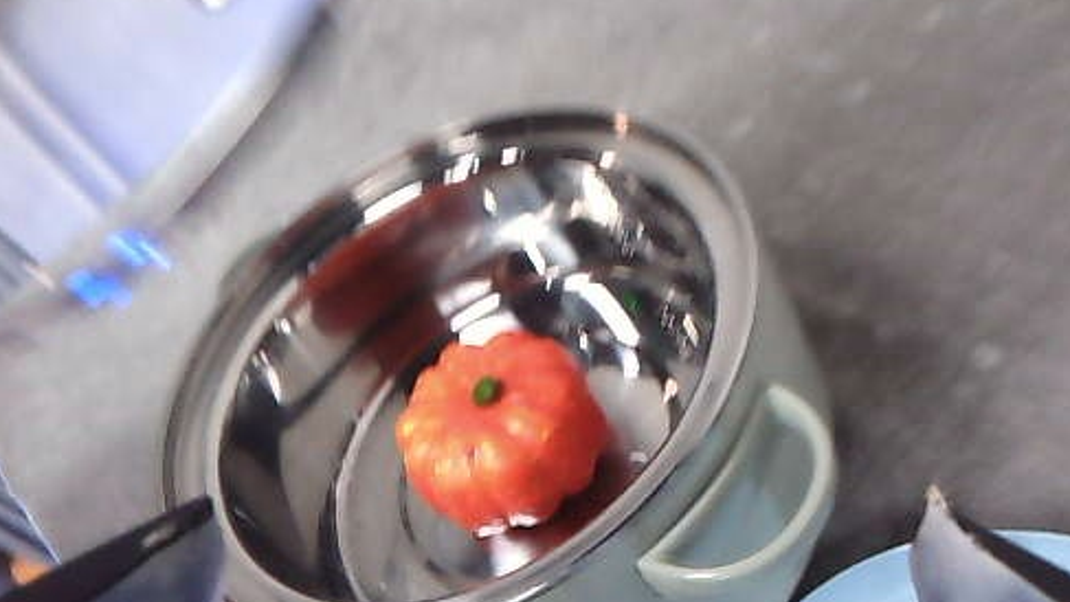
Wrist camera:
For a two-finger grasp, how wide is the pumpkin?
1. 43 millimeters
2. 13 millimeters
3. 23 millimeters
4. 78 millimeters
4
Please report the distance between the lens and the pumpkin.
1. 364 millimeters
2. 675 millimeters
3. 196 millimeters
1
